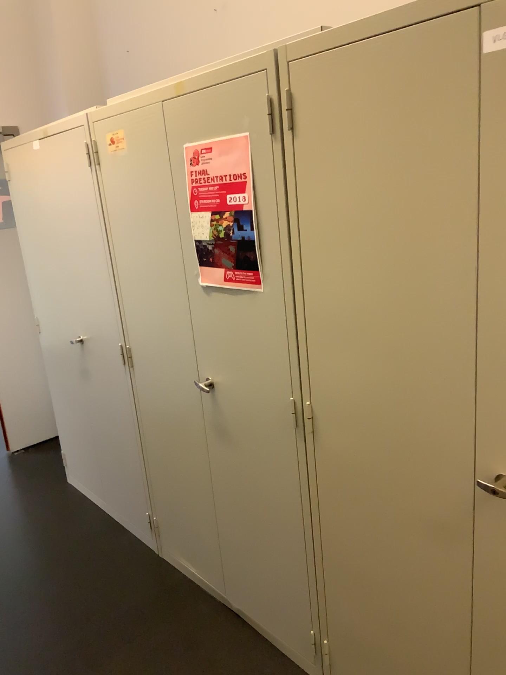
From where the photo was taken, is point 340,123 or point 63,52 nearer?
point 340,123

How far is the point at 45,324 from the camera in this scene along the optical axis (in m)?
2.99

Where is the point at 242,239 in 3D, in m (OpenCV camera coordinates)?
(-0.03, -0.25, 1.59)

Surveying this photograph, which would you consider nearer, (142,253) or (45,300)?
(142,253)

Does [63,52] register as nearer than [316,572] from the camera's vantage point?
No

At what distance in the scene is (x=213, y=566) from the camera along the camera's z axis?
2.19 m

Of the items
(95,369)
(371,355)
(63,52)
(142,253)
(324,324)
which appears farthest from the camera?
(63,52)

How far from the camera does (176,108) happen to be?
168 centimetres

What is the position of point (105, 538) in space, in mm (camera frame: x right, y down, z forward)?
(-704, 998, 2701)

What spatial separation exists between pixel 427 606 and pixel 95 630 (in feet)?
4.45

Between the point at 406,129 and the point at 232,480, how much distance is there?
1294mm

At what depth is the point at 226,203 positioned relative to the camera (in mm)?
1595

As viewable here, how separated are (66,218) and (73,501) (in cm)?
154

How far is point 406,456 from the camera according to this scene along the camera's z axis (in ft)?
4.37

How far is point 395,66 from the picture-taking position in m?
1.12

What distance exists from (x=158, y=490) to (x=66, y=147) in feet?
4.86

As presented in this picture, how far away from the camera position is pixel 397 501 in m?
1.38

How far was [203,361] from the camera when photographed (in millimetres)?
1908

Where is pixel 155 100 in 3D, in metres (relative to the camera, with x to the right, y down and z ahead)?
(-0.30, -0.72, 1.76)

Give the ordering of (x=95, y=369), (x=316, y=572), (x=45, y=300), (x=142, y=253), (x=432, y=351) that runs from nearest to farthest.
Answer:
(x=432, y=351)
(x=316, y=572)
(x=142, y=253)
(x=95, y=369)
(x=45, y=300)

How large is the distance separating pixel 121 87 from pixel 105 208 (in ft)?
4.76

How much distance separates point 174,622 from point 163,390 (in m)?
0.88

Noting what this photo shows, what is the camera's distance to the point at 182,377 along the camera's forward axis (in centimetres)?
204
